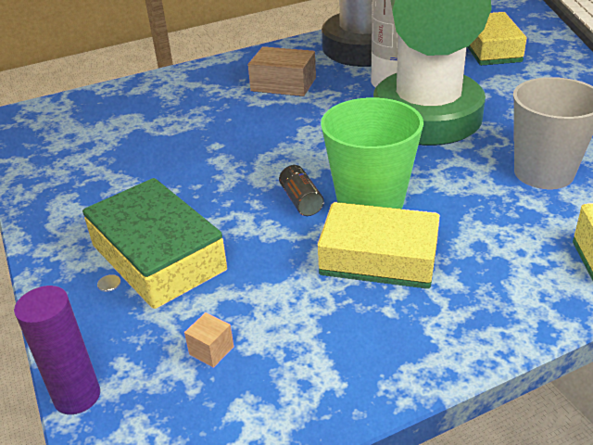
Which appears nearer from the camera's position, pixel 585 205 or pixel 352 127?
pixel 585 205

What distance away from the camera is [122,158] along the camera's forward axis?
72.1 centimetres

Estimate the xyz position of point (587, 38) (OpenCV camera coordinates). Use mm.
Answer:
(371, -234, 869)

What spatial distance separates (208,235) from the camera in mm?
544

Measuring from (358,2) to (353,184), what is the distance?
13.66 inches

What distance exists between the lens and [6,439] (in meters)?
1.535

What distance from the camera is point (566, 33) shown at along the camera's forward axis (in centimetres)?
91.1

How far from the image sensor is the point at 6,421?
157.5 cm

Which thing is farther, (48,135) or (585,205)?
(48,135)

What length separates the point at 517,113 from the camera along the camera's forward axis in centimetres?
61.0

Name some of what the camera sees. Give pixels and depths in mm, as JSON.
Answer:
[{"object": "cup", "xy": [548, 136], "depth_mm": 595}, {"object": "sponge", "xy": [156, 241], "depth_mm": 541}, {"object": "cube", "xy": [208, 339], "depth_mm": 478}]

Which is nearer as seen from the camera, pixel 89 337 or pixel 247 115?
pixel 89 337

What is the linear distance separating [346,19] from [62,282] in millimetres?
495

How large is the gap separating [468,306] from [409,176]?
0.132 meters

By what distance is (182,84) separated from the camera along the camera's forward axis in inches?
33.52

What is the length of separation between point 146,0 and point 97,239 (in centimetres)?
213.7

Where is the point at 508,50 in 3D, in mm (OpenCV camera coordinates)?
(260, -211, 839)

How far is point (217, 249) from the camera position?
1.804ft
